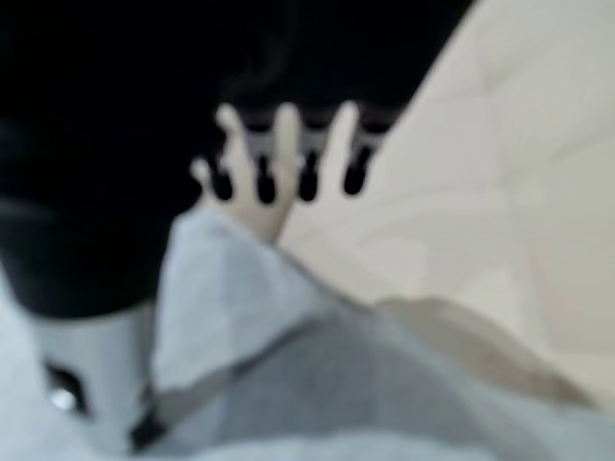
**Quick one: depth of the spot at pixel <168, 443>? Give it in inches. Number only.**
4.3

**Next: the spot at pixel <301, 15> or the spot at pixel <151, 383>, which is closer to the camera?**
spot at pixel <301, 15>

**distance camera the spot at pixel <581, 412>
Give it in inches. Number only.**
5.1

